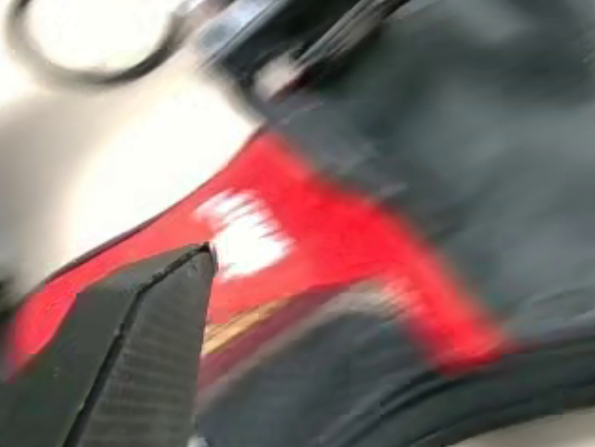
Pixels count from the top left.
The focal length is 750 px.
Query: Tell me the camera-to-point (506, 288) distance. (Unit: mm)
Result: 191 mm.
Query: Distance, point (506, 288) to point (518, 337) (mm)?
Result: 18 mm.
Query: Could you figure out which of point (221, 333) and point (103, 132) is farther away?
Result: Point (103, 132).
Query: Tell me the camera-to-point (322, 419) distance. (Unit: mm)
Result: 191 mm.
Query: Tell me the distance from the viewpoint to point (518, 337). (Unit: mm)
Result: 176 mm.
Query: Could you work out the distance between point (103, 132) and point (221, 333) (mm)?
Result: 162 mm.
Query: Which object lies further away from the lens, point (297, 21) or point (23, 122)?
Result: Point (23, 122).
